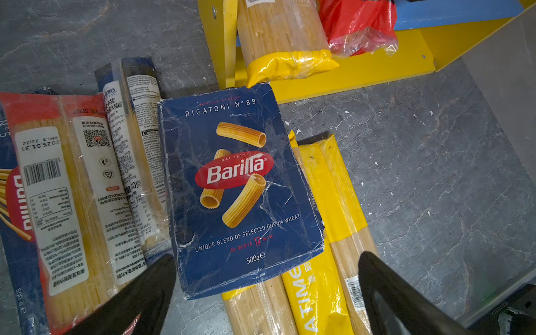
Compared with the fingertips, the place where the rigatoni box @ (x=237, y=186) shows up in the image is higher.
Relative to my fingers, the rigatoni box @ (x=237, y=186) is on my left.
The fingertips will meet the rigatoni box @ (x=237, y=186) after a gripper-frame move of 31 mm left, 29 mm down and 111 mm forward.
